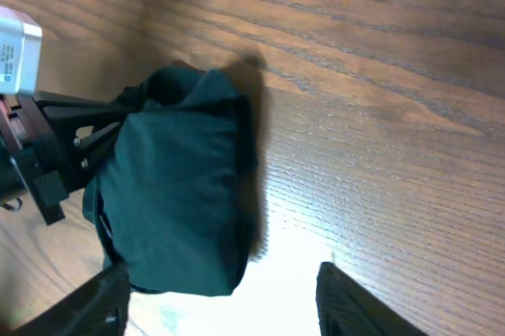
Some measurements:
how far r the fingers from the dark cloth at pixel (162, 191)
Report lengths in cm. -> 13.0 cm.
